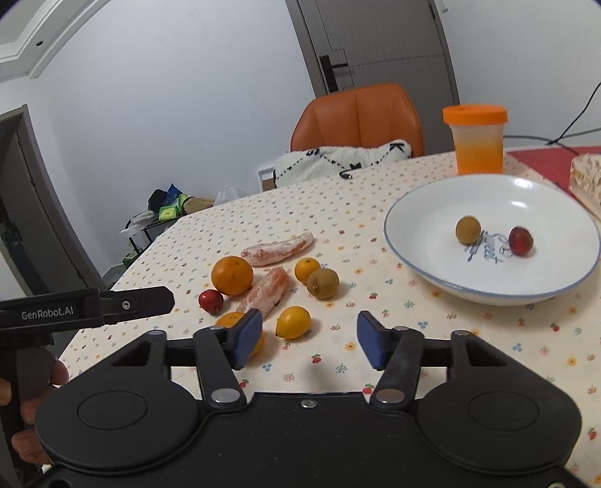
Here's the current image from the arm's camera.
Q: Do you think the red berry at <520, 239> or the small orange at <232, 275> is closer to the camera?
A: Pretty sure it's the red berry.
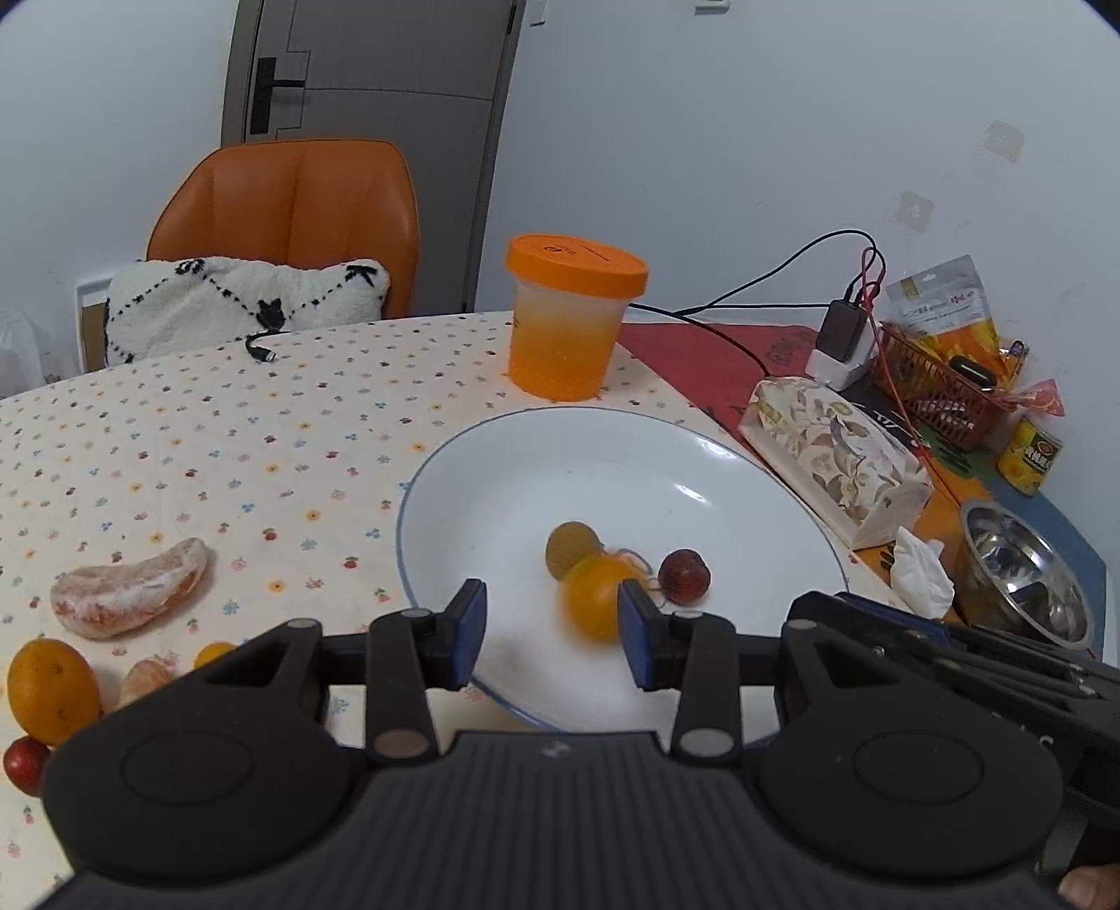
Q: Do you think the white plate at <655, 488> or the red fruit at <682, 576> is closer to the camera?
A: Pretty sure it's the red fruit.
